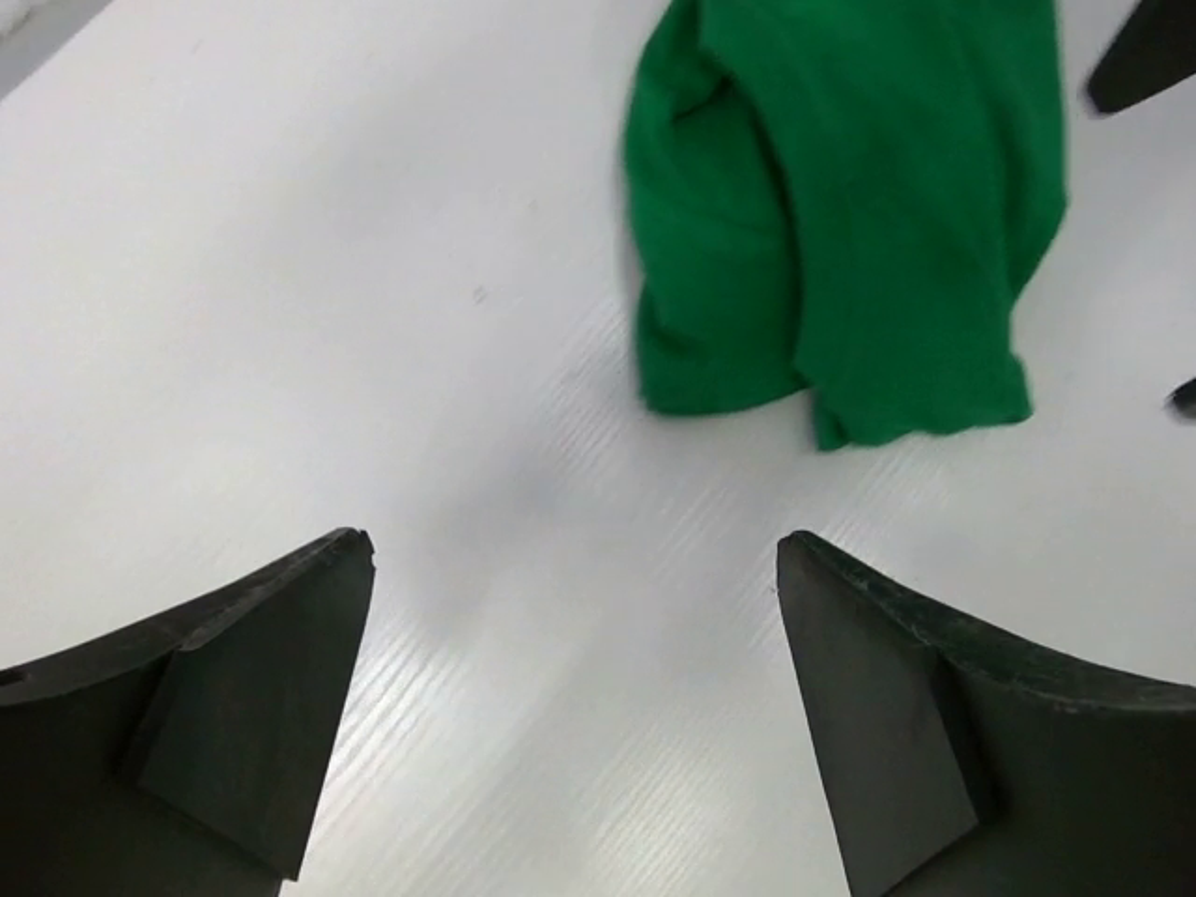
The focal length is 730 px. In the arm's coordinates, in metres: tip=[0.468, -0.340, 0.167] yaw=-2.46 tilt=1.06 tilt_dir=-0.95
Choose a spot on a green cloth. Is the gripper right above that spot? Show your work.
Green cloth: pixel (845, 163)
Where the gripper would land: (551, 561)
Offset right in the image ~ 0.112 m
Offset up in the image ~ 0.152 m
Image right, in the arm's axes = (cos(yaw), sin(yaw)) = (cos(-2.46), sin(-2.46)) = (-0.777, -0.630)
Image up, in the arm's axes = (-sin(yaw), cos(yaw)) = (0.630, -0.777)
Move = offset right * image right + offset up * image up = 0.112 * (-0.777, -0.630) + 0.152 * (0.630, -0.777) = (0.009, -0.189) m
Target = tip + move = (0.468, -0.340) + (0.009, -0.189) = (0.477, -0.529) m
Length of the move = sqrt(0.009**2 + (-0.189)**2) = 0.189 m
Lined up (within 0.02 m)? 0.189 >= 0.02, so no
